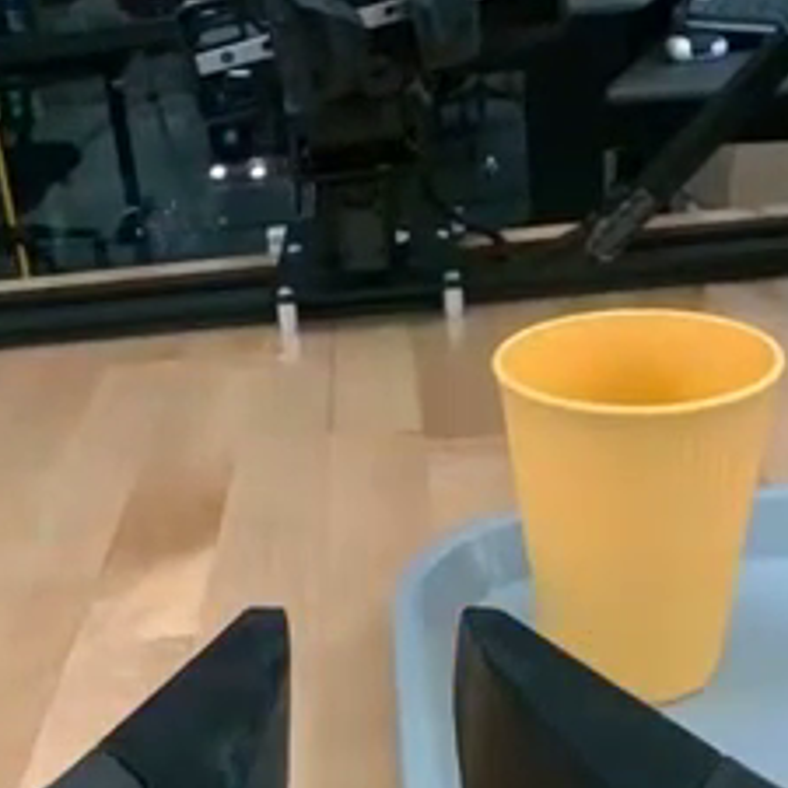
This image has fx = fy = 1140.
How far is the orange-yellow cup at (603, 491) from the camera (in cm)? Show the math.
True size ≈ 7.1 cm
Edge pixels: (513, 472), (745, 523)
Apparent size = √((745 − 513)² + (523 − 472)²) = 238 px
Depth = focal length × true size / apparent size = 1140 × 7.1 / 238 = 34.0 cm
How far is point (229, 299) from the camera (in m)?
0.800
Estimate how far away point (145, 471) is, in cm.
59.3
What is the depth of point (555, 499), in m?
0.345
